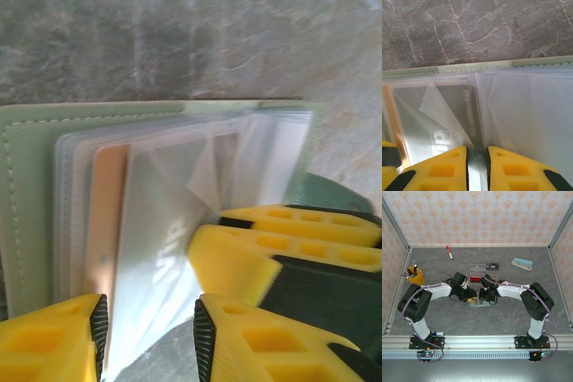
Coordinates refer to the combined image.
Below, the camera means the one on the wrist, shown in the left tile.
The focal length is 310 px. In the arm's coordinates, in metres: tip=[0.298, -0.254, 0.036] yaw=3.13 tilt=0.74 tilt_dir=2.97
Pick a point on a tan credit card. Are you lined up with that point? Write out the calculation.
Tan credit card: at (109, 223)
Where the gripper would land if it went straight down: (118, 278)
Error right in the image ≈ 0.000 m
Error up in the image ≈ 0.023 m
Image right, in the arm's axes = (cos(yaw), sin(yaw)) = (cos(3.13), sin(3.13)) = (-1.000, 0.012)
Image up, in the arm's axes = (-sin(yaw), cos(yaw)) = (-0.012, -1.000)
Move = error right * image right + error up * image up = 0.000 * (-1.000, 0.012) + 0.023 * (-0.012, -1.000) = (0.000, -0.023) m
Target = tip + move = (0.298, -0.254) + (0.000, -0.023) = (0.298, -0.277) m
Length of the move = sqrt(0.000^2 + (-0.023)^2) = 0.023 m
Lined up (within 0.02 m)? 0.023 >= 0.02, so no
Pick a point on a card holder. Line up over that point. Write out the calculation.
Card holder: at (23, 199)
Where the gripper would land if it went straight down: (118, 278)
Error right in the image ≈ -0.020 m
Error up in the image ≈ 0.037 m
Image right, in the arm's axes = (cos(yaw), sin(yaw)) = (cos(3.13), sin(3.13)) = (-1.000, 0.012)
Image up, in the arm's axes = (-sin(yaw), cos(yaw)) = (-0.012, -1.000)
Move = error right * image right + error up * image up = -0.020 * (-1.000, 0.012) + 0.037 * (-0.012, -1.000) = (0.020, -0.037) m
Target = tip + move = (0.298, -0.254) + (0.020, -0.037) = (0.318, -0.291) m
Length of the move = sqrt(0.020^2 + (-0.037)^2) = 0.042 m
Lined up before moving (within 0.02 m)? 0.042 >= 0.02, so no
